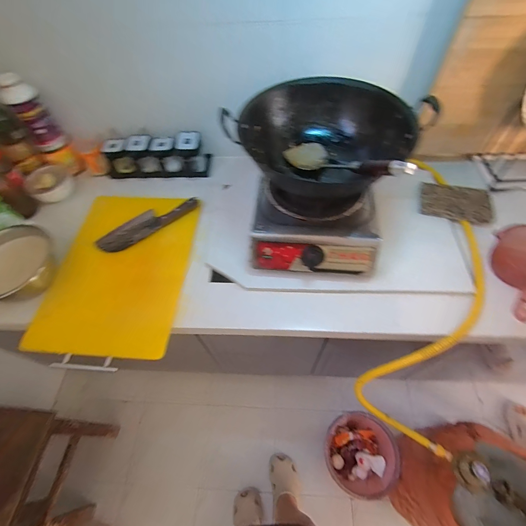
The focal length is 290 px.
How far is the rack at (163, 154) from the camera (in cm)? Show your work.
Edge pixels: (103, 156), (211, 154)
True span ≈ 34.0 cm
Span in the image = √((211 − 103)² + (156 − 154)²) = 108 px
Depth = focal length × true span / span in the image = 290 × 34.0 / 108 = 91.3 cm
